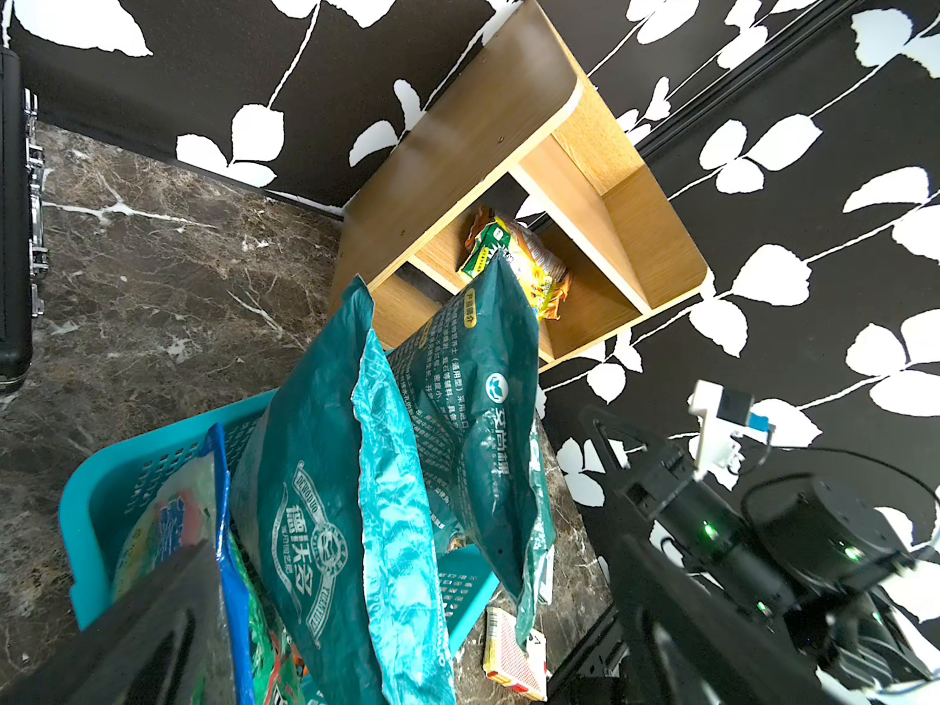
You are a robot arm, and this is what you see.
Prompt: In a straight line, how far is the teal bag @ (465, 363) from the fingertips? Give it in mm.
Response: 115 millimetres

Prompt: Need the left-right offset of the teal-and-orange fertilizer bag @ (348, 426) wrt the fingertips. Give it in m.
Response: 0.027 metres to the left

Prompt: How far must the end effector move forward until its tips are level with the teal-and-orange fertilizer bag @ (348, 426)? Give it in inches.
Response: 2.5 inches

